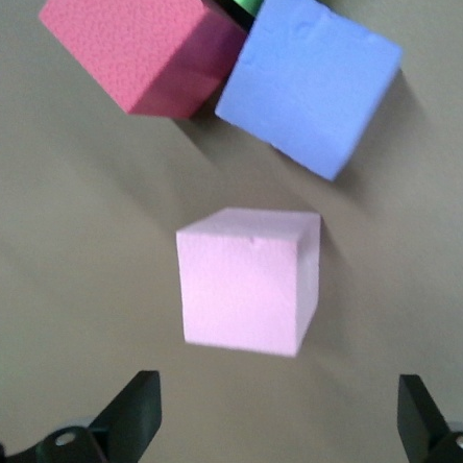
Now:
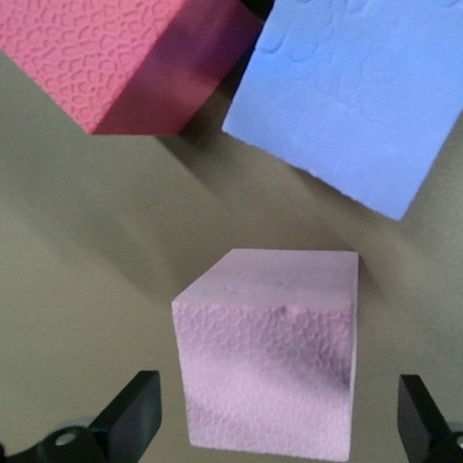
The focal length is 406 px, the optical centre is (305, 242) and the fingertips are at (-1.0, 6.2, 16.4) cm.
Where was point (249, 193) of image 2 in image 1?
[240, 166]
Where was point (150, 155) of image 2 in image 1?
[168, 133]
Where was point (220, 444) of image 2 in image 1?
[206, 340]
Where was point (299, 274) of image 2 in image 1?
[270, 223]
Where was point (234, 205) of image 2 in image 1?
[229, 175]
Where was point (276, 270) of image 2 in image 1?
[255, 220]
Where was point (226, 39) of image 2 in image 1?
[224, 51]
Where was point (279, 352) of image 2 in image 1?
[248, 271]
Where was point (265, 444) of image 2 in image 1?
[237, 340]
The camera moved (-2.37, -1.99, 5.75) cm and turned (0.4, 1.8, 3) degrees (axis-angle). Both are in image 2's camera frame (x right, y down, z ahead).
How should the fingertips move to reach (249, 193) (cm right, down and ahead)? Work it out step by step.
Same point in image 1: (240, 166)
Lens distortion: small
Without the rotation = (240, 166) rotated by (-0.4, -1.8, -3) degrees = (223, 172)
Parallax in x = 223 − 249 = -26 px
Pixels from centre = 223 − 305 = -82 px
Depth = (focal length × move right − pixels from centre × move ahead) / parallax = (406 × (-2.37) − (-82) × 5.75) / (-26) = (-962.22 − (-471.5)) / (-26) = -490.72 / (-26) = 18.9 cm
Right of the camera = (x − centre x) × depth / focal length = (249 − 305) × 18.9 / 406 = -2.6 cm
Down from the camera = (y − centre y) × depth / focal length = (193 − 242) × 18.9 / 406 = -2.3 cm
From the fingertips = (right, down, depth) − fingertips = (-2.6, -2.3, 18.9) − (-1.0, 6.2, 16.4) = (-1.6, -8.5, 2.5) cm
Between the fingers? no
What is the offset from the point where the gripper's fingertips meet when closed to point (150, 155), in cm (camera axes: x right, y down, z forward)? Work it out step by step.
Same point in image 1: (168, 133)
Lens distortion: small, but the point shifts too little to triangulate reliably
Estimated depth ≈ 18.6 cm
Right of the camera = (x − centre x) × depth / focal length = (150 − 305) × 18.6 / 406 = -7.1 cm
Down from the camera = (y − centre y) × depth / focal length = (155 − 242) × 18.6 / 406 = -4.0 cm
From the fingertips = (right, down, depth) − fingertips = (-7.1, -4.0, 18.6) − (-1.0, 6.2, 16.4) = (-6.1, -10.2, 2.2) cm
Between the fingers? no
